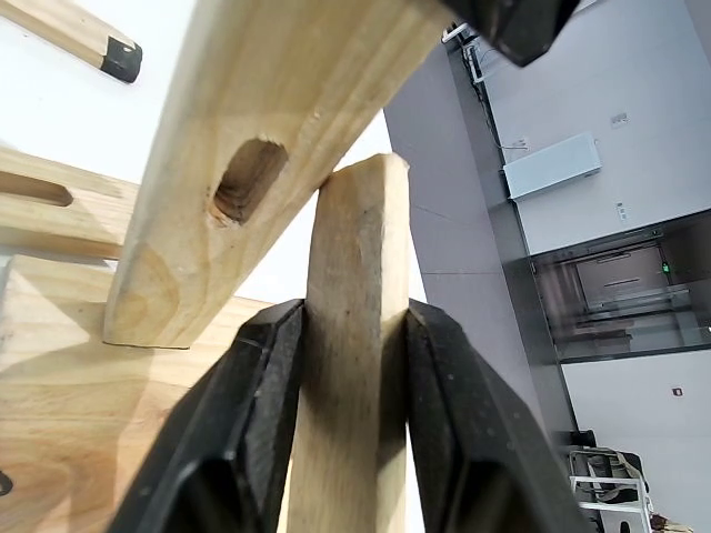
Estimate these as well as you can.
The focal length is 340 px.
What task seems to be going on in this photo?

Slotted parts seem to be being fitted together, perhaps to assemble a piece of furniture.

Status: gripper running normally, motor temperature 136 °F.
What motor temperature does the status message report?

The status message reports a motor temperature of 136 °F.

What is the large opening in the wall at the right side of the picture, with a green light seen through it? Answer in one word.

Doorway

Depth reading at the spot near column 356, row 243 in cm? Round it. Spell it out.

Nine centimetres.

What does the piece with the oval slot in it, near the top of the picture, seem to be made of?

It seems to be made of pale, natural wood.

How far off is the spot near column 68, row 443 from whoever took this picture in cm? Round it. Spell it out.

Twelve centimetres.

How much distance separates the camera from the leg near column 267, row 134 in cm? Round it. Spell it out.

Seven centimetres.

